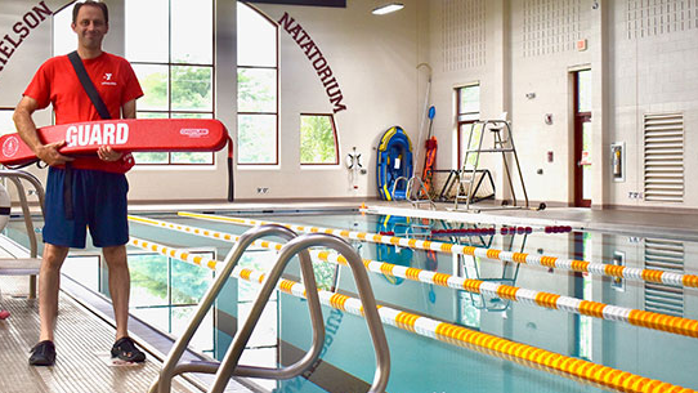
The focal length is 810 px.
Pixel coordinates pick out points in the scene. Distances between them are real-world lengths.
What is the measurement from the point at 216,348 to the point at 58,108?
4.82 feet

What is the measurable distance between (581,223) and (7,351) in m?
8.70

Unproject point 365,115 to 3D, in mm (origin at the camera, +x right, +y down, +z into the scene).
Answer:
(392, -1982, 19753)

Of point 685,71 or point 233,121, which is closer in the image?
point 685,71

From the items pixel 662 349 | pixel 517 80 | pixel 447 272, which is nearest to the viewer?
pixel 662 349

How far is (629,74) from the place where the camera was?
47.6 feet

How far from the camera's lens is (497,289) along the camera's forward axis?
566cm

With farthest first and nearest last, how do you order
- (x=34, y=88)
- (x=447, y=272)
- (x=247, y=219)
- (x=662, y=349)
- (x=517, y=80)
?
(x=517, y=80)
(x=247, y=219)
(x=447, y=272)
(x=662, y=349)
(x=34, y=88)

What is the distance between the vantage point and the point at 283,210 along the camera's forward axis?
1548 centimetres

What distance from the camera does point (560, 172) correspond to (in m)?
16.0

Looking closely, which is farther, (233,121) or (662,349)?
(233,121)

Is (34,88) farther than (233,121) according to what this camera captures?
No

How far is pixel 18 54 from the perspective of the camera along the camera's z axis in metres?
16.9

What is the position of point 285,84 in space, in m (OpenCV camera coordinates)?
(-1.50, -2.63, 18.96)

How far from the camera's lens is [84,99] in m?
3.19

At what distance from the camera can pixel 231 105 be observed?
18.4 metres

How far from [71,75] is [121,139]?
0.45 metres

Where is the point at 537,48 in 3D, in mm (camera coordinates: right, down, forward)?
(3856, -3028, 16605)

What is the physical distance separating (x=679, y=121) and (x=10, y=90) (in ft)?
43.0

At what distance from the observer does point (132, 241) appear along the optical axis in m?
9.50

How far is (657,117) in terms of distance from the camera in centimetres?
1397

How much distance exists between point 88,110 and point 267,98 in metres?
15.9

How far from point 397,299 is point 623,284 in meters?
1.80
